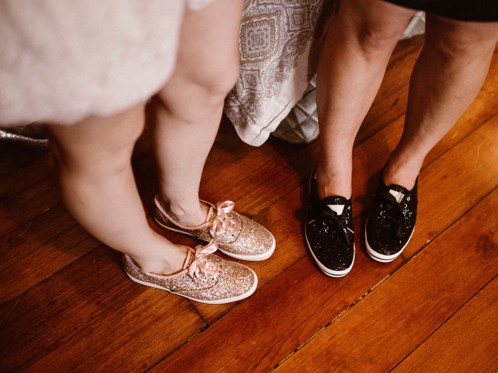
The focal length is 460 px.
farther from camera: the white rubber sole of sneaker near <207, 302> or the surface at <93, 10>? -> white rubber sole of sneaker near <207, 302>
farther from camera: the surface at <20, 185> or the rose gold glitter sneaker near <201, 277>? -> surface at <20, 185>
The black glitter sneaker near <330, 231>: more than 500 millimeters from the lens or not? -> Yes
